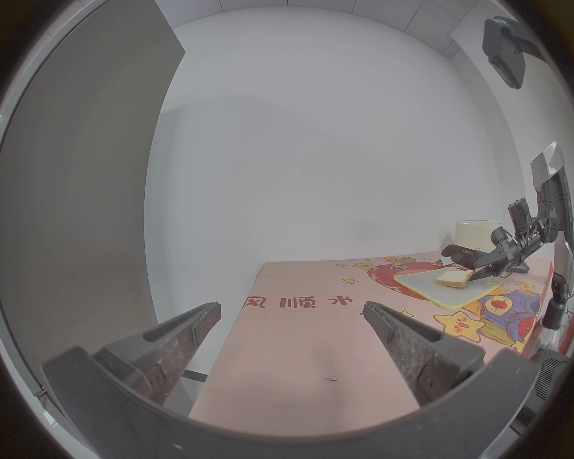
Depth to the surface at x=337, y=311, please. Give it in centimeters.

Depth: 23.6 centimeters.

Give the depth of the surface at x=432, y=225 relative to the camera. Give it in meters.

0.639 meters.

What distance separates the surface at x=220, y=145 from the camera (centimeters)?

Roughly 58.6 centimeters from the viewpoint.

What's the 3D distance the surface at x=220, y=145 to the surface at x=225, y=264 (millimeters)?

They're about 502 millimeters apart.

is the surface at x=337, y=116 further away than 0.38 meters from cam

Yes

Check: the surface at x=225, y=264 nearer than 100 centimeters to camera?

Yes

